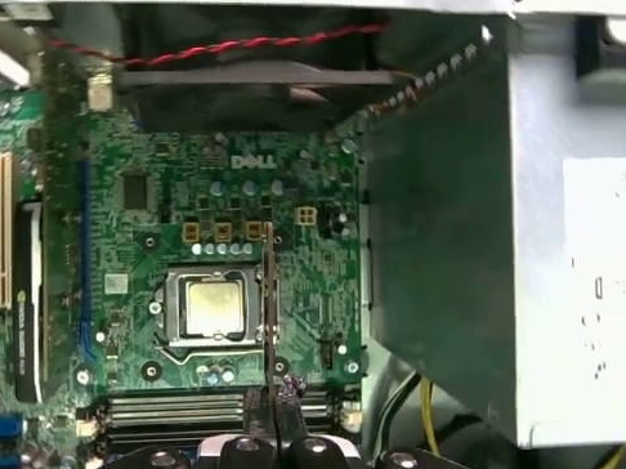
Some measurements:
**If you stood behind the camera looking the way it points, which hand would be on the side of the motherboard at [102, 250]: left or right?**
left

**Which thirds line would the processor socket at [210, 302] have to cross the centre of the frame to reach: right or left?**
right

